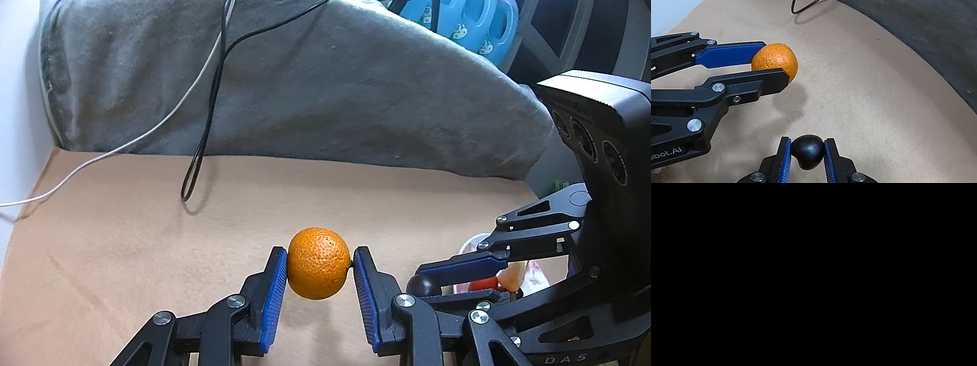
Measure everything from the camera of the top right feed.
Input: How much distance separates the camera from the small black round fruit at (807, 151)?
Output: around 10.9 cm
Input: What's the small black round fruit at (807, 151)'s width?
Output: around 2.1 cm
